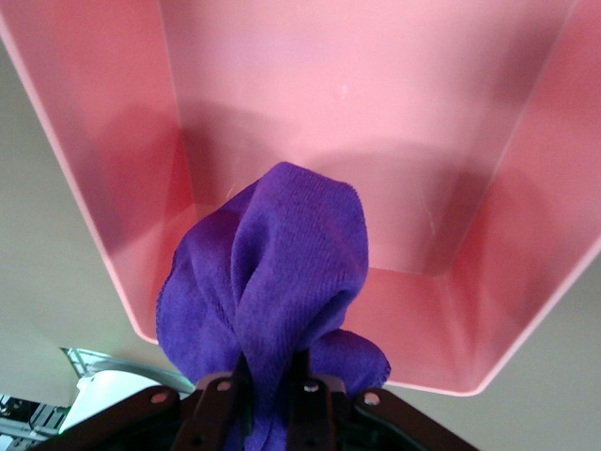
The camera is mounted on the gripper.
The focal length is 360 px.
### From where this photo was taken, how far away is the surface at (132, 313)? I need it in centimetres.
Approx. 24.9 cm

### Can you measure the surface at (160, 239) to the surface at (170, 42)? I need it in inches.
Approx. 5.1 in

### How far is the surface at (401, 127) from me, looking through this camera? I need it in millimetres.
Approx. 234 mm

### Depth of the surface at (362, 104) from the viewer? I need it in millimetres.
Approx. 227 mm

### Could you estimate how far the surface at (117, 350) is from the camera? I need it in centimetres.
Approx. 51.4 cm

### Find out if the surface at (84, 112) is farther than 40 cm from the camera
No

